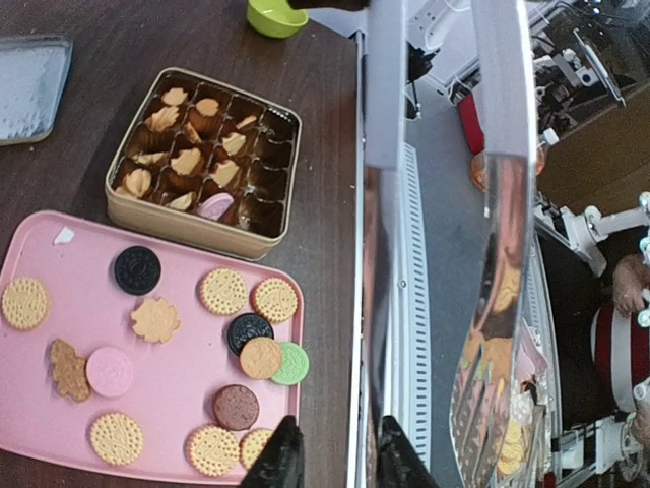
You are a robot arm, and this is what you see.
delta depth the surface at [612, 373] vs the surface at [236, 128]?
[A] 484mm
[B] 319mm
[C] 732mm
[B] 319mm
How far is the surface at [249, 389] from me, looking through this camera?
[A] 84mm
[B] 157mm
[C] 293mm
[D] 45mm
[C] 293mm
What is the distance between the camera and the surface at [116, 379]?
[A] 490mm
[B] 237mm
[B] 237mm
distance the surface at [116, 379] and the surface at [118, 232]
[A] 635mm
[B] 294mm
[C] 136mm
[C] 136mm
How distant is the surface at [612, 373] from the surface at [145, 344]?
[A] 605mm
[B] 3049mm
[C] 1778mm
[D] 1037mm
[D] 1037mm
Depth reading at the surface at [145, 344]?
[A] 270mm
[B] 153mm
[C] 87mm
[A] 270mm
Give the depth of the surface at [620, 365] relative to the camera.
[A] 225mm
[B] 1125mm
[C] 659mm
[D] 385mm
[C] 659mm
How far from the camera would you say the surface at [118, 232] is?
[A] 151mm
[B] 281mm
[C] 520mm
[B] 281mm
